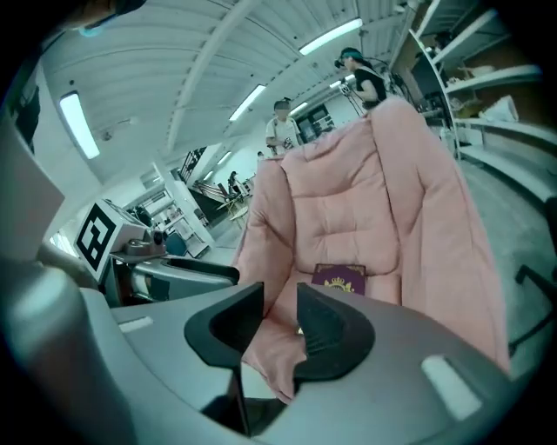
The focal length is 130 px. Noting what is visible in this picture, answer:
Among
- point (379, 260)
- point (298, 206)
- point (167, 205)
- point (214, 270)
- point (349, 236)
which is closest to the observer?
point (214, 270)

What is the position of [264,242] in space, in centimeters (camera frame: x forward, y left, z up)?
(45.4, 5.8, -7.9)

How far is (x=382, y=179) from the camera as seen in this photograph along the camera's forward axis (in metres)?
0.328

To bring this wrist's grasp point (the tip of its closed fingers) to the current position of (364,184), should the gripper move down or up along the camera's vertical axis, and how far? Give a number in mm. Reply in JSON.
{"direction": "up", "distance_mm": 162}

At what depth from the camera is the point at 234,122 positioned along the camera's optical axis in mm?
3448

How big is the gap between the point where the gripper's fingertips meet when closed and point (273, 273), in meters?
0.339

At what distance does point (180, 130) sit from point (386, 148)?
12.730ft

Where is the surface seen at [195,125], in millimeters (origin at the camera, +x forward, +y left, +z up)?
(2532, 2127, 2344)

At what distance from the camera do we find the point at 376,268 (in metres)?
0.317

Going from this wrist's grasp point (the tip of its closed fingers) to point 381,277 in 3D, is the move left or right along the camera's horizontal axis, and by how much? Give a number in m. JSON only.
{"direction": "right", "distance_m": 0.292}

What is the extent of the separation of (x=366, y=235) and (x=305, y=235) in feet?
0.705

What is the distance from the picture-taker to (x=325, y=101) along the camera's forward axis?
4.124 meters

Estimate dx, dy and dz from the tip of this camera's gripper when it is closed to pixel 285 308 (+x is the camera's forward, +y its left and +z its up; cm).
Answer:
(25.4, -2.0, -22.4)

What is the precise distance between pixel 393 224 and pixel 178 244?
3124 millimetres

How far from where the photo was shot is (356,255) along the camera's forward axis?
1.198 ft

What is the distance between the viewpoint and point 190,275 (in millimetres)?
101

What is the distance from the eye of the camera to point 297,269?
0.494 metres

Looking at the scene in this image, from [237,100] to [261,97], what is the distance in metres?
0.761

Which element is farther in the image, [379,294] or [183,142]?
[183,142]

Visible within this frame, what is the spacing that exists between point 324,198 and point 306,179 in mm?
96

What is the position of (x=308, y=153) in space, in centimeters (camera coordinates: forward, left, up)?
(44.6, -10.1, 24.1)

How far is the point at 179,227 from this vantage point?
2771 mm

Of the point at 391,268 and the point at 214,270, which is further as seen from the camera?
the point at 391,268

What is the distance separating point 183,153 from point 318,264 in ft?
14.367

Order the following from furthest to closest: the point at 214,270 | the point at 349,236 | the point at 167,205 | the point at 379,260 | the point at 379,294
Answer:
the point at 167,205 → the point at 349,236 → the point at 379,260 → the point at 379,294 → the point at 214,270

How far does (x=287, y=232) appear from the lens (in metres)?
0.506

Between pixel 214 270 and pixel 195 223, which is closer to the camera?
pixel 214 270
